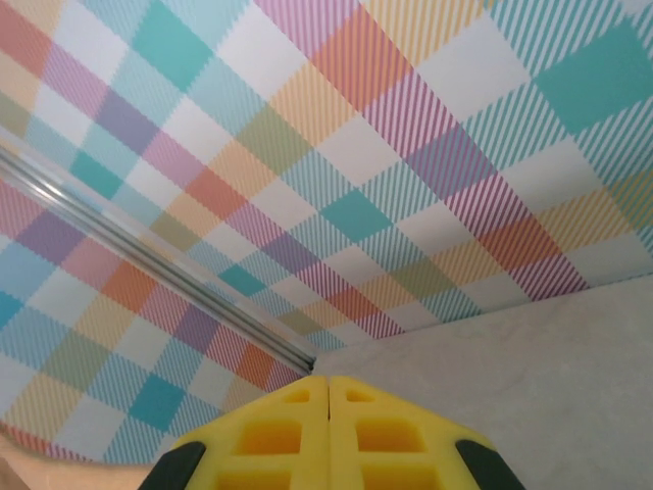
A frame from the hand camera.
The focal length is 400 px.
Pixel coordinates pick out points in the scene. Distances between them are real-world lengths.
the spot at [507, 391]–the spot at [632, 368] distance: 6.4 inches.
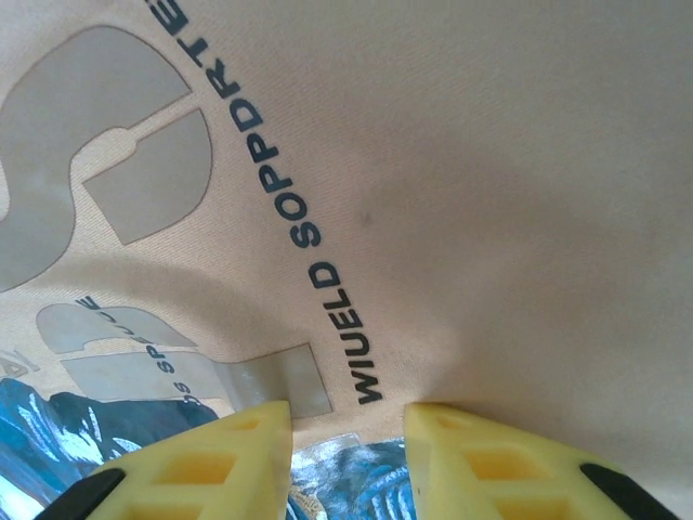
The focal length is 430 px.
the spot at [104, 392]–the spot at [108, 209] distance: 2.8 inches.
